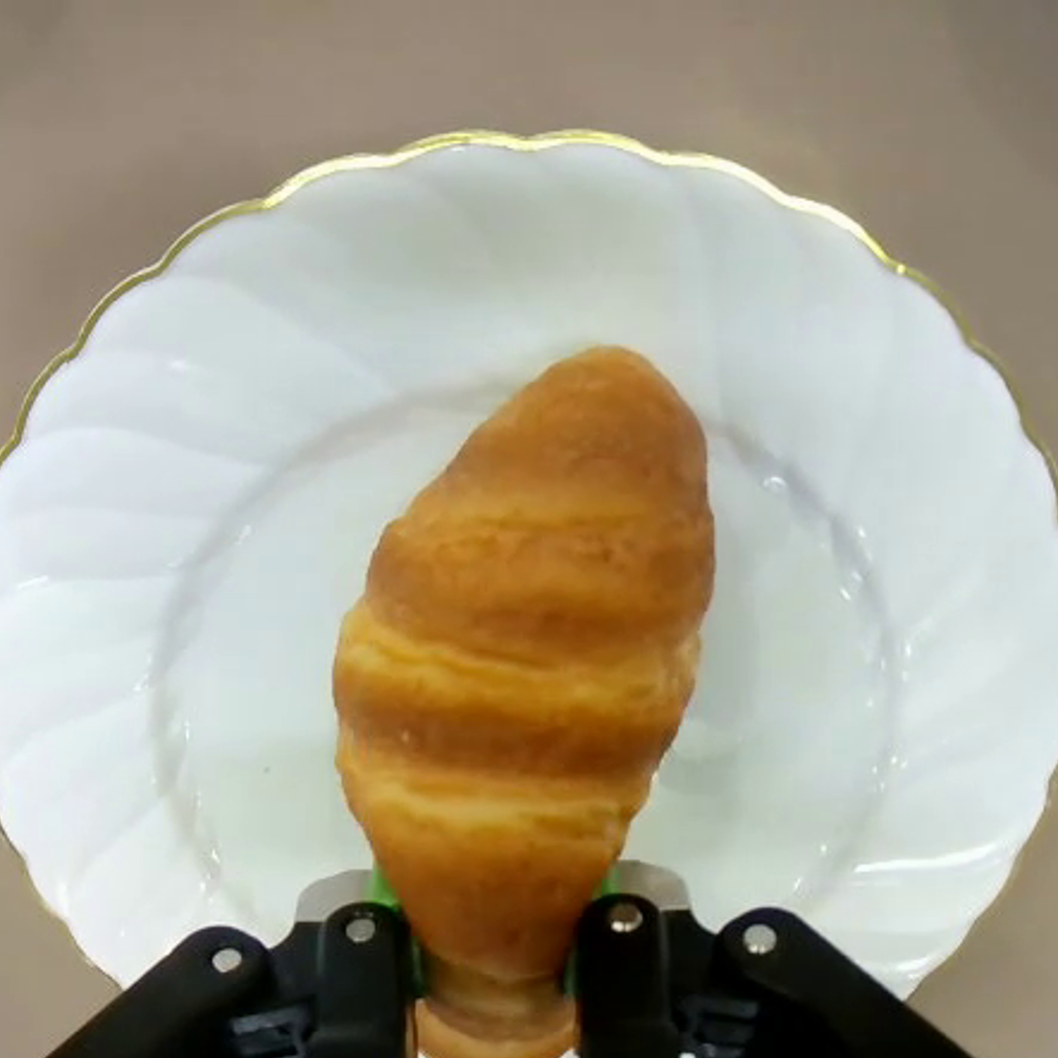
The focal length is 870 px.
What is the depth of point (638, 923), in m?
0.103
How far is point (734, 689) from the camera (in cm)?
15.1
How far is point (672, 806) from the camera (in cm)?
16.3
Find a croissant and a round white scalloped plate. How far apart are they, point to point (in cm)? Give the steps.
Croissant: pixel (514, 662), depth ≈ 11.2 cm
Round white scalloped plate: pixel (206, 466), depth ≈ 13.8 cm
Offset in the image plane ≈ 5.7 cm
Depth offset = 13.8 - 11.2 = 2.6 cm
Straight-line distance = √(offset in the image plane² + depth offset²) = √(5.7² + 2.6²) = 6.3 cm
